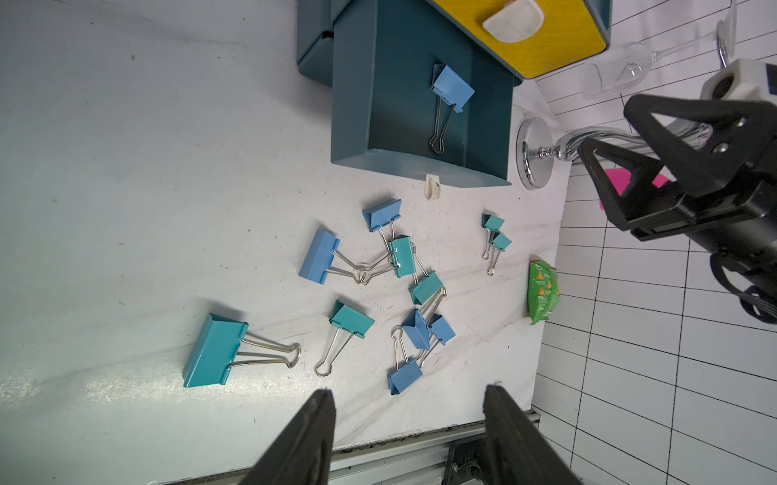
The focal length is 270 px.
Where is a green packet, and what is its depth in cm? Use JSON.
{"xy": [542, 289], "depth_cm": 63.8}
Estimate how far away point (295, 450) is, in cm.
6.3
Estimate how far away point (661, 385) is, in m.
0.611
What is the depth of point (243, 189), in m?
0.253
